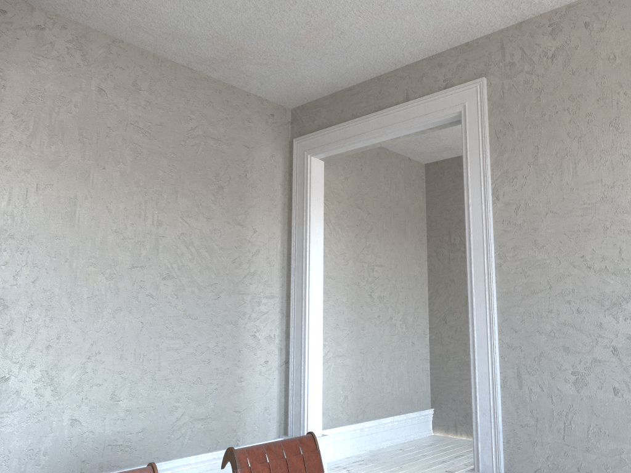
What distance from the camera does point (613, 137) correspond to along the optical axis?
3249 millimetres

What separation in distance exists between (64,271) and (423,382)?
4271mm

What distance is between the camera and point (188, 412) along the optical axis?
13.4ft

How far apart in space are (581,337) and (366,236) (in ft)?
9.79

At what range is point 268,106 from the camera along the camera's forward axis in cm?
504

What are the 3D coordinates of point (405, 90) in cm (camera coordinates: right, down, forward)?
(53, -116, 434)

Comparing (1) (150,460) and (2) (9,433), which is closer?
(2) (9,433)

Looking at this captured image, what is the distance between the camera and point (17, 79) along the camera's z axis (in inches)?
135

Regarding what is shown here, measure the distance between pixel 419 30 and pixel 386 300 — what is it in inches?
121

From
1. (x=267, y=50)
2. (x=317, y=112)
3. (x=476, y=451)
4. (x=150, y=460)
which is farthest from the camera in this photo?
(x=317, y=112)

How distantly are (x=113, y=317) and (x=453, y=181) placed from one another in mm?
4329

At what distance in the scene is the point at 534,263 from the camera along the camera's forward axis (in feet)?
11.4

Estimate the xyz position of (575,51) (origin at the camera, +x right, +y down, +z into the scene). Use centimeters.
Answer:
(150, -118, 347)

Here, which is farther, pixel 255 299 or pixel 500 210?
pixel 255 299

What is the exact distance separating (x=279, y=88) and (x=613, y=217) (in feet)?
9.61

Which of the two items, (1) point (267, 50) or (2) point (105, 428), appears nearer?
(2) point (105, 428)

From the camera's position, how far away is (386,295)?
606 centimetres

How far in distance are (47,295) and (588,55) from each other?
146 inches

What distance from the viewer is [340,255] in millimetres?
5562

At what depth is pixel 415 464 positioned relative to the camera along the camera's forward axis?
4.99 meters

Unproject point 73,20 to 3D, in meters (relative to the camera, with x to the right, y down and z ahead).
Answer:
(-1.82, -1.48, 3.75)

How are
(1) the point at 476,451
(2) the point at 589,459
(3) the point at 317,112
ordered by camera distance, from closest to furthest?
1. (2) the point at 589,459
2. (1) the point at 476,451
3. (3) the point at 317,112

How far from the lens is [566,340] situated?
10.8 feet
